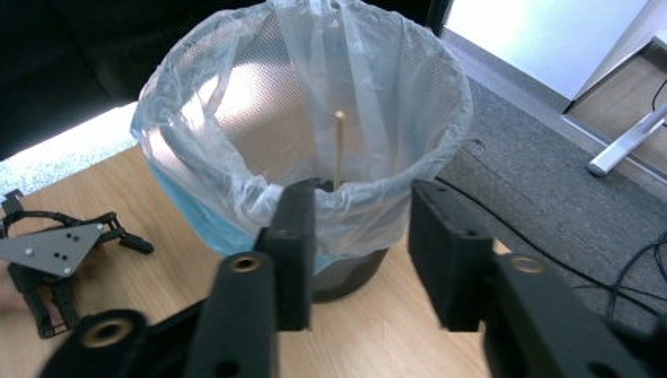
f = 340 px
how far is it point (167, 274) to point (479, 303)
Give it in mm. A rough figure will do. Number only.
456
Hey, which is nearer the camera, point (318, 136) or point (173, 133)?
point (173, 133)
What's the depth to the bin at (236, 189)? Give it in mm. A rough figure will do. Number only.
197
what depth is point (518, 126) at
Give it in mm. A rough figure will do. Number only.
1448
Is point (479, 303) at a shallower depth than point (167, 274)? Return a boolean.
True
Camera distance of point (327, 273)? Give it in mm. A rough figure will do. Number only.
355
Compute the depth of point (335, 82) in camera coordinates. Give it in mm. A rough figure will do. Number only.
346
